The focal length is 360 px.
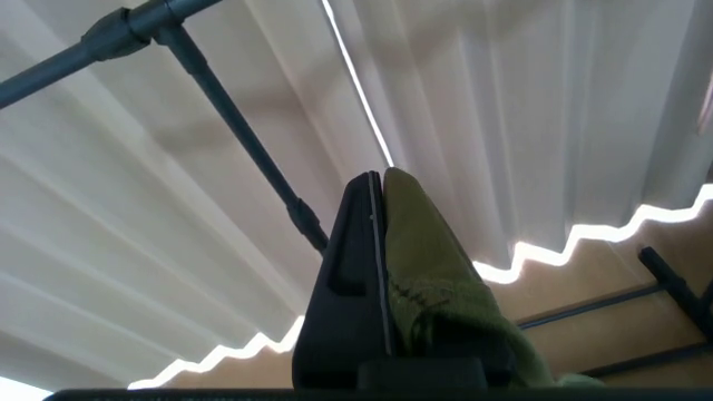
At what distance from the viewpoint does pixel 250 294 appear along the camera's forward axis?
1148 mm

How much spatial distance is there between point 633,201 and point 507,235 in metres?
0.368

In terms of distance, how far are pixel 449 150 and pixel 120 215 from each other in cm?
76.8

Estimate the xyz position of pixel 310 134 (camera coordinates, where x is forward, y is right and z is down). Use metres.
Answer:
(0.762, -0.088, -0.132)

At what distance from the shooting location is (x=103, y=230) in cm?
86.2

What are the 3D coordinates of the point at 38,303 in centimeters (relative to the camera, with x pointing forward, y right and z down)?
(101.6, -87.5, 29.8)

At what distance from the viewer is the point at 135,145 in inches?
28.47

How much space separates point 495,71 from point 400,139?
0.227 meters

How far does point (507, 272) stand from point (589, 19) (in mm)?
766

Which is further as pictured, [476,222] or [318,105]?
[476,222]

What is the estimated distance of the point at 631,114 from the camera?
0.817 meters

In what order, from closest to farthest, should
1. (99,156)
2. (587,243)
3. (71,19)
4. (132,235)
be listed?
(71,19) < (99,156) < (132,235) < (587,243)

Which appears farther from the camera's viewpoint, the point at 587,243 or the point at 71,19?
the point at 587,243

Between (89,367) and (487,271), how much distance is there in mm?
1433

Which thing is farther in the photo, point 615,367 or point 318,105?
point 615,367

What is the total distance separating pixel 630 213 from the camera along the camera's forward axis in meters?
1.066

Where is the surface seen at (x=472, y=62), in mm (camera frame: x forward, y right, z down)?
(661, 218, -243)

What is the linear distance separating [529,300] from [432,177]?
55.2 cm

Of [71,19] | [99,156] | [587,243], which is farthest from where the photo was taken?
[587,243]

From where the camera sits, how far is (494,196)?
908 mm

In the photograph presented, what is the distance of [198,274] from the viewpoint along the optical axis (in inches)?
40.08

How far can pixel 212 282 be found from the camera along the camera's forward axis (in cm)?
105.4

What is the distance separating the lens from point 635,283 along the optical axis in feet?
3.394
